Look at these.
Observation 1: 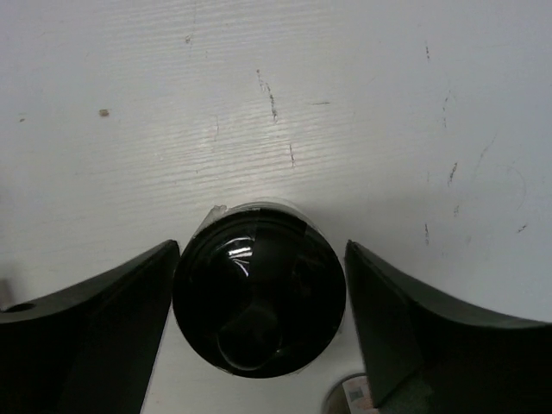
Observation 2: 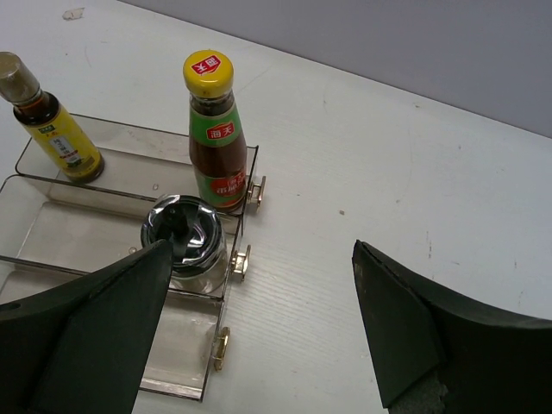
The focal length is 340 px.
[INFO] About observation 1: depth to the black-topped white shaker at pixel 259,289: 10 cm.
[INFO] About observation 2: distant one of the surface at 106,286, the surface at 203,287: The surface at 203,287.
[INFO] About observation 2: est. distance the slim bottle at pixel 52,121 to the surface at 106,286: 27 cm.
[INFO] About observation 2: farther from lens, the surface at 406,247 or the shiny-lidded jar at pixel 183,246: The surface at 406,247.
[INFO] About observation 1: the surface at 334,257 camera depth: 11 cm.
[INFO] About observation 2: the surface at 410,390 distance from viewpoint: 9 cm.
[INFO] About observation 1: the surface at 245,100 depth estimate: 22 cm.
